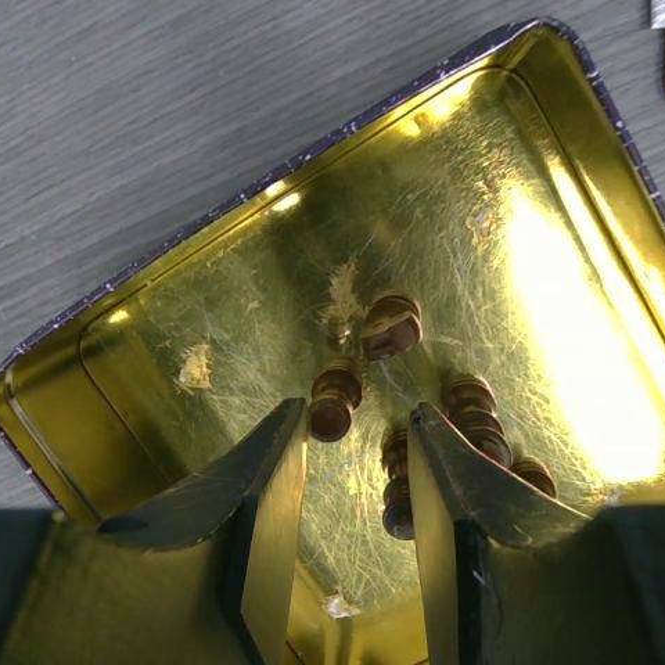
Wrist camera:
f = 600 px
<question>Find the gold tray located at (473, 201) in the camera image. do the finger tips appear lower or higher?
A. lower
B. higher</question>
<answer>A. lower</answer>
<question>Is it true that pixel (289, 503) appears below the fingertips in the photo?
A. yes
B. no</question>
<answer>A. yes</answer>
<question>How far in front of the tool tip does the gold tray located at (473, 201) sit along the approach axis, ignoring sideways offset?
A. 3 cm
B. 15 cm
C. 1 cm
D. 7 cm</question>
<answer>D. 7 cm</answer>
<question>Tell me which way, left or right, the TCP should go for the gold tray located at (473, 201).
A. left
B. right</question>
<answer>B. right</answer>
